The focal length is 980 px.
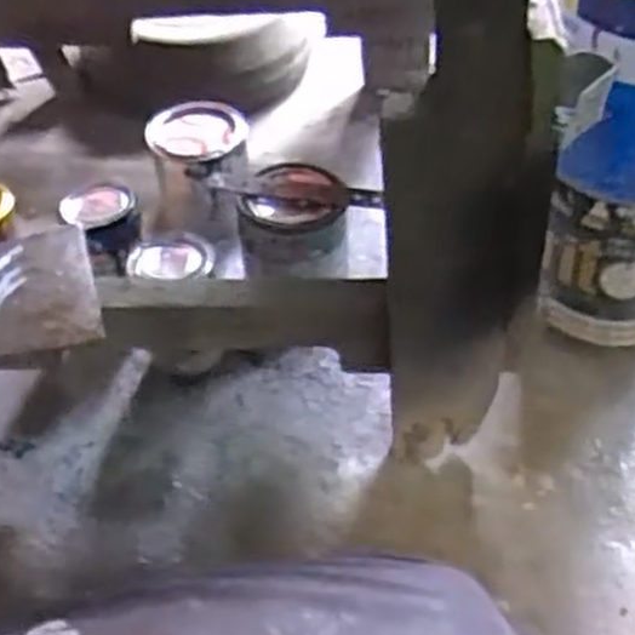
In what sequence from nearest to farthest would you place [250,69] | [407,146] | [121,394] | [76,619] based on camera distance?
1. [76,619]
2. [407,146]
3. [121,394]
4. [250,69]

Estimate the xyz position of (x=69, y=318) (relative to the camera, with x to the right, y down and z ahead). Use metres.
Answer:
(-0.186, 0.000, 0.746)

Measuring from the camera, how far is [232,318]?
75.5 centimetres

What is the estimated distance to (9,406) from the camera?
2.973 ft

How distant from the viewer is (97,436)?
88.4 cm

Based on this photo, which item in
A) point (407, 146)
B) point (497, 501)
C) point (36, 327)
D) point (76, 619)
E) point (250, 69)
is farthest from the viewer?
point (250, 69)

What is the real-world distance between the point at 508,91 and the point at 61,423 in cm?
52.8

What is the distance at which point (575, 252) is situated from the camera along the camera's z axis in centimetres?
84.6

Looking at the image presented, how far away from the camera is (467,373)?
0.771 m

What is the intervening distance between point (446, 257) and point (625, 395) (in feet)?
1.021

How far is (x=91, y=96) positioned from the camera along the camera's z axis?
1197 mm

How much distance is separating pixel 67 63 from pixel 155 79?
0.342 feet

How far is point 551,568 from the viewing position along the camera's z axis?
784 millimetres

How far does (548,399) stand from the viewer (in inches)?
34.68

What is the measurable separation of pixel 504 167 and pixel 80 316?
34.4cm

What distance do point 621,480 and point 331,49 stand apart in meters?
0.615

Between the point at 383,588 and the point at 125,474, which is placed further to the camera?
the point at 125,474

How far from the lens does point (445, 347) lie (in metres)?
0.757

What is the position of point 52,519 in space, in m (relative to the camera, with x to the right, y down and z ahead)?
(-0.219, 0.166, 0.837)

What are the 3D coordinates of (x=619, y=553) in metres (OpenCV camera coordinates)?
(0.243, 0.189, 0.787)

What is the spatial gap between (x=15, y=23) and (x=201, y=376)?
49.1 centimetres

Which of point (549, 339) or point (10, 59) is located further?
point (10, 59)
